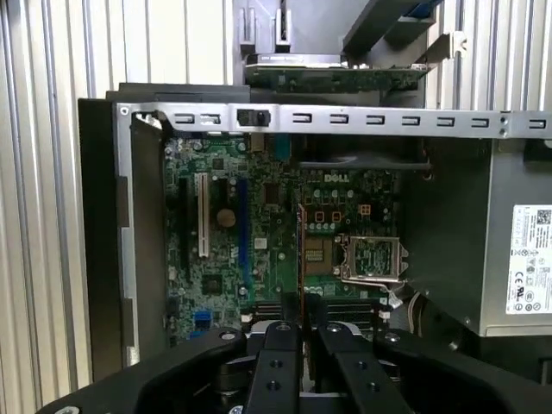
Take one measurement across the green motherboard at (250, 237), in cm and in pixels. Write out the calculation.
True size ≈ 24.8 cm
Edges: (166, 239), (395, 235)
Size in the image = √((395 − 166)² + (239 − 235)²) = 229 px
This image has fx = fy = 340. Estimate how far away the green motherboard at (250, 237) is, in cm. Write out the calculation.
Depth = focal length × true size ÷ size in the image = 340 × 24.8 ÷ 229 = 36.8 cm
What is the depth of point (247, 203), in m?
0.36
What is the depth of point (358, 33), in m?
0.32
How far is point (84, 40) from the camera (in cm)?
34.4
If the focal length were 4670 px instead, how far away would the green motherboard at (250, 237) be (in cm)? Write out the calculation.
Depth = focal length × true size ÷ size in the image = 4670 × 24.8 ÷ 229 = 505.7 cm
